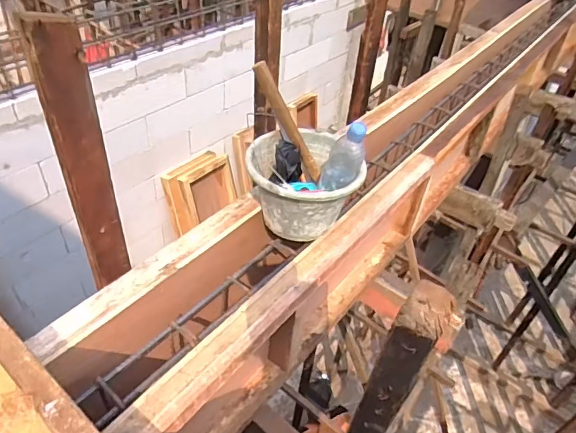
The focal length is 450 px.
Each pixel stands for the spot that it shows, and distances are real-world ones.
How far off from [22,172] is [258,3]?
4.597ft

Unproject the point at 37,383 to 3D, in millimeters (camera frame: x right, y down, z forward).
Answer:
(-330, 220, 593)

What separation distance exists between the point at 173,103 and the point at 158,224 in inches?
29.18

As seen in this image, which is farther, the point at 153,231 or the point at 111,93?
the point at 153,231

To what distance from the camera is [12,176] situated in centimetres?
195.4

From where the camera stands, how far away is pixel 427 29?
2138 millimetres

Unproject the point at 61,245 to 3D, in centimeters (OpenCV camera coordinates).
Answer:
(-115.8, 14.7, 230.4)

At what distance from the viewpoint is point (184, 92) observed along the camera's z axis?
2580mm

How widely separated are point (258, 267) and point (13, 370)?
24.17 inches

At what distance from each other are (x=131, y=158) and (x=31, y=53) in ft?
6.126

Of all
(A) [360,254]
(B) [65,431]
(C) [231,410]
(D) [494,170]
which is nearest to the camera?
(B) [65,431]

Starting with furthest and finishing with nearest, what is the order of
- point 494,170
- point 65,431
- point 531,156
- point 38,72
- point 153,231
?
point 153,231 → point 531,156 → point 494,170 → point 38,72 → point 65,431

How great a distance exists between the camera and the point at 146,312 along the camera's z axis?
86.0cm

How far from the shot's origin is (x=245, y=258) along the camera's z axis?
107.9cm

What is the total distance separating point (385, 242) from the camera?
4.517 ft

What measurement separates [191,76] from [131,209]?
2.732 ft

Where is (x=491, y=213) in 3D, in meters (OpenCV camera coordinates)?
(0.772, -0.012, 1.712)

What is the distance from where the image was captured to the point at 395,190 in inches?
44.66

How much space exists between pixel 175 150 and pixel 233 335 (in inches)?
82.36

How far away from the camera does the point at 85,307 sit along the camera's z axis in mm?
807

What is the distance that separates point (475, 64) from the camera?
6.415 feet

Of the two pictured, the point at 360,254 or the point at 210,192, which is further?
the point at 210,192

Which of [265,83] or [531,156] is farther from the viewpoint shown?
[531,156]
